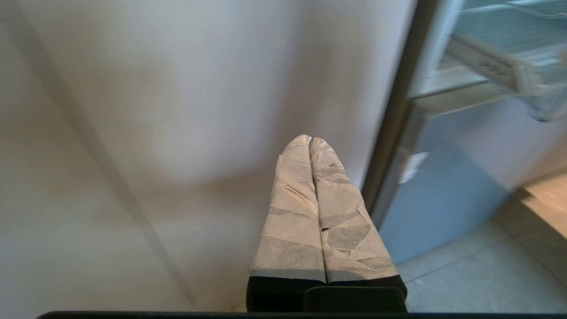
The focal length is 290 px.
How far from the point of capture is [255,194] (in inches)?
24.77

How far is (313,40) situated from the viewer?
43.5 centimetres

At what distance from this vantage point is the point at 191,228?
2.037 feet

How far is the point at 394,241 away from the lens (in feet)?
3.08

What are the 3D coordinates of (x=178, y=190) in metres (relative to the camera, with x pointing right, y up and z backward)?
(-0.190, -0.052, -0.528)

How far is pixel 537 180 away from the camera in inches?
57.40

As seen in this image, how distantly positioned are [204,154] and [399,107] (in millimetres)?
408

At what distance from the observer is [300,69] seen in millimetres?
460

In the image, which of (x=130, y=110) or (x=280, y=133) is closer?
(x=130, y=110)

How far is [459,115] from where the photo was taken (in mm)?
576

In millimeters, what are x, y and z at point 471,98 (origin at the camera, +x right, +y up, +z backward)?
(389, 129, -591)

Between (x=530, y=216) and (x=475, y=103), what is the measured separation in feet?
3.63

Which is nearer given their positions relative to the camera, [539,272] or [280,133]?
[280,133]

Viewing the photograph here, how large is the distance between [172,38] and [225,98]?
11.2 centimetres

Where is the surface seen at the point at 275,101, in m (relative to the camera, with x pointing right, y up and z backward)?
(-0.011, 0.100, -0.483)

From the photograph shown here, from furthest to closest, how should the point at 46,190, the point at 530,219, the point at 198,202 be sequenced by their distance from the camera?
the point at 530,219 > the point at 198,202 > the point at 46,190

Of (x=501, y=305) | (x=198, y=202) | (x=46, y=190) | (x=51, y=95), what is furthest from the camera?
(x=501, y=305)

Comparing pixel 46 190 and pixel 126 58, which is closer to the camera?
pixel 126 58

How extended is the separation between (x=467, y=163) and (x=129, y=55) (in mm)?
787

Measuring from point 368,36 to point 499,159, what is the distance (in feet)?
2.03

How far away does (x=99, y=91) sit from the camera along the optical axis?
0.36 metres

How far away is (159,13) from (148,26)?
0.02m

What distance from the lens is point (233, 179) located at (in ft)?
1.87
